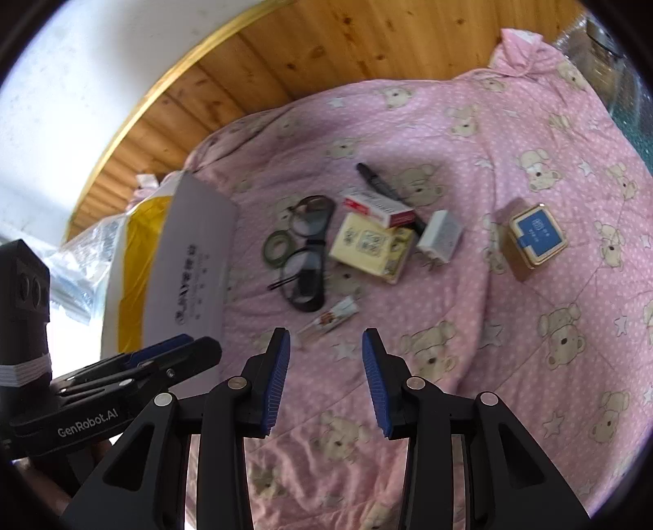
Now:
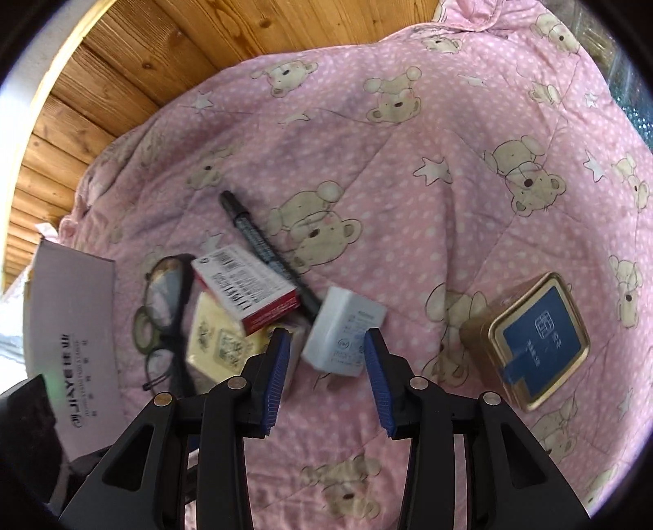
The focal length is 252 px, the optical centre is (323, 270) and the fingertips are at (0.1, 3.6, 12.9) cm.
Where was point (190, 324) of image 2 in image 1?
[336, 231]
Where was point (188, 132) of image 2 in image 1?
[323, 121]
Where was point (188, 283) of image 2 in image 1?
[332, 211]
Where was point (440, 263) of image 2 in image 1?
[488, 208]
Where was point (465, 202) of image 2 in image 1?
[501, 180]
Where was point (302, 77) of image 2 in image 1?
[406, 100]
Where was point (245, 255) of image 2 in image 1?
[380, 195]
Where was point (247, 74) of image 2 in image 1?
[368, 91]
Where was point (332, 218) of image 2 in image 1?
[429, 183]
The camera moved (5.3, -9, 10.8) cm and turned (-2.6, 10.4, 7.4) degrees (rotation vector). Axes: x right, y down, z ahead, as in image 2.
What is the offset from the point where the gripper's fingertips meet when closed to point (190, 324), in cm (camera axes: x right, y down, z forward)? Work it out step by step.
In image 1: (336, 231)
Lens distortion: too large to triangulate
Depth: about 16.9 cm
Right of the camera: about -10.1 cm
Down from the camera: about 4.1 cm
Offset = (right, down, depth) - fingertips = (-10.1, 4.1, 16.9) - (0.1, 3.6, 12.9) = (-10.2, 0.5, 4.0) cm
Would closing now pinch that exact spot? no
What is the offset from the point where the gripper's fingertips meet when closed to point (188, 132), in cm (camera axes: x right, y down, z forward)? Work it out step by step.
In image 1: (323, 121)
Lens distortion: too large to triangulate
Depth: about 20.8 cm
Right of the camera: about -14.2 cm
Down from the camera: about -14.6 cm
Offset = (right, down, depth) - fingertips = (-14.2, -14.6, 20.8) - (0.1, 3.6, 12.9) = (-14.3, -18.2, 7.9) cm
Would closing now pinch that exact spot? no
